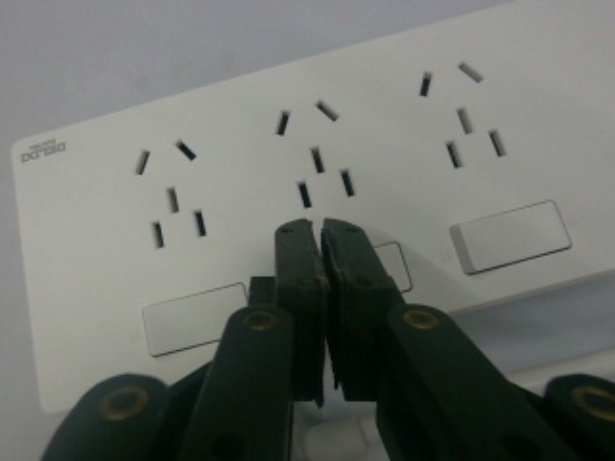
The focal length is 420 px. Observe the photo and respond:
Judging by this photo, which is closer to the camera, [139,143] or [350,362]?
[350,362]

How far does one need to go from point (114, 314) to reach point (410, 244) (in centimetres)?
8.6

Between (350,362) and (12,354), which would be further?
(12,354)

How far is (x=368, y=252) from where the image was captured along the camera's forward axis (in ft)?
0.277

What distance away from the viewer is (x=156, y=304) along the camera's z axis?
11.6 cm

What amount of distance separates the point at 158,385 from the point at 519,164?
11.1 cm

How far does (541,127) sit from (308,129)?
67 millimetres

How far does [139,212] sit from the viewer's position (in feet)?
0.401

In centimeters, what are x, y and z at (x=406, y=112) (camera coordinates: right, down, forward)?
(2.9, -3.5, 12.6)

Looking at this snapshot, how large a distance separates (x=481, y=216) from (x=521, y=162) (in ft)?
0.065

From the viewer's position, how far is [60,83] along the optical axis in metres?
0.159

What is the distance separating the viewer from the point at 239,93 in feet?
0.424

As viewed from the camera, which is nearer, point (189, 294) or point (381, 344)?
point (381, 344)

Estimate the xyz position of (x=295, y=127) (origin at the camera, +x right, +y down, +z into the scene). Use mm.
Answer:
(-4, -31, 126)

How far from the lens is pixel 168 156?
126mm

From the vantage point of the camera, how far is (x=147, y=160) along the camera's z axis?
0.126 metres

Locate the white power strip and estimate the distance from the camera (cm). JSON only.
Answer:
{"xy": [112, 168], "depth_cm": 12.5}

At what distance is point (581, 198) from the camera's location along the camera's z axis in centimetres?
12.0
